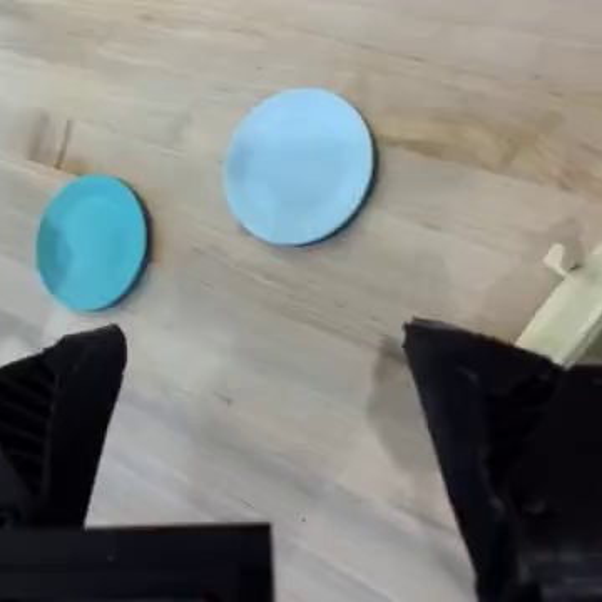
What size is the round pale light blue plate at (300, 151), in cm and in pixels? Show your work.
Real size ≈ 11.4 cm
Edge pixels: (299, 89), (299, 244)
Apparent size = 244 - 89 = 155 px
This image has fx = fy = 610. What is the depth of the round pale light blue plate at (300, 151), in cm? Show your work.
Distance = focal length · real size / apparent size = 610 · 11.4 / 155 = 44.9 cm
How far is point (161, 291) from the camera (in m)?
0.488
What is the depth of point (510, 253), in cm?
38.3
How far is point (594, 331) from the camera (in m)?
0.265
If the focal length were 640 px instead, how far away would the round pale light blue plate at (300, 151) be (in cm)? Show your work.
Distance = focal length · real size / apparent size = 640 · 11.4 / 155 = 47.1 cm
